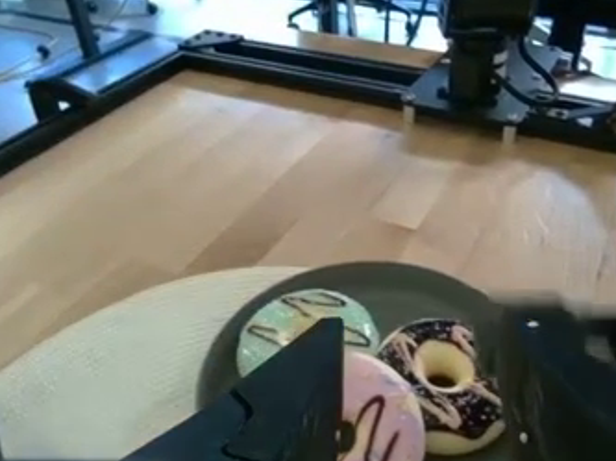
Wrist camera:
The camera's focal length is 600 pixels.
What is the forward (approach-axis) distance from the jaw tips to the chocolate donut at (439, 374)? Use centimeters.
19.4 cm from the fingertips.
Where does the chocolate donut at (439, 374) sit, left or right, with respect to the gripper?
Confirmed: right.
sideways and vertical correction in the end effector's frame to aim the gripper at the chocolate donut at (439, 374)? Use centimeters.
The gripper should go 3.3 cm to the right and 12.8 cm down.
